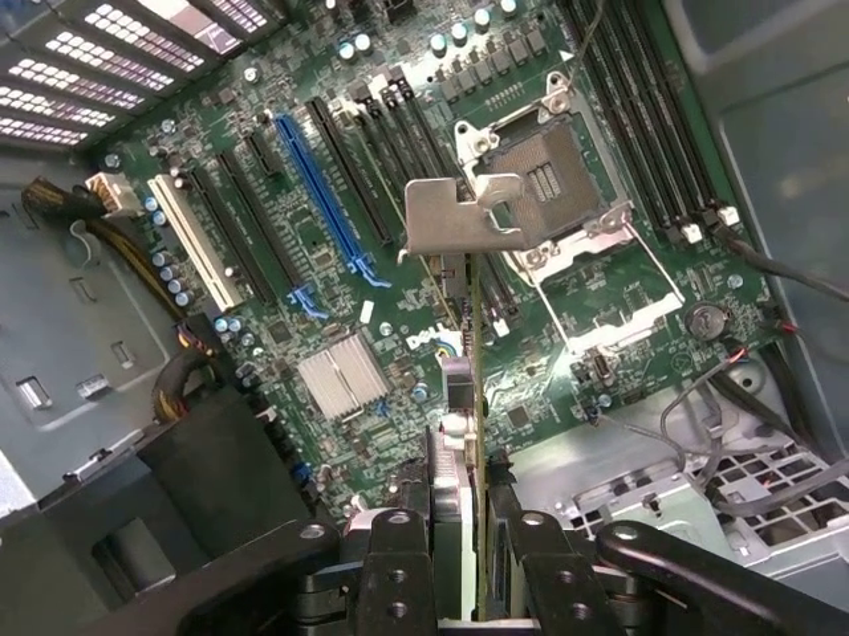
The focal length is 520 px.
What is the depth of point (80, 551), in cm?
20.0
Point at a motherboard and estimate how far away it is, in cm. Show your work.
Location: (308, 184)
Opposite edges: (189, 310), (700, 119)
Apparent size = √((700 - 189)² + (310 - 119)²) = 546 px
Actual size ≈ 31.9 cm
Depth = focal length · actual size / apparent size = 520 · 31.9 / 546 = 30.4 cm
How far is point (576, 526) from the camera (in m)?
0.34
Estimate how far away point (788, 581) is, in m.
0.25
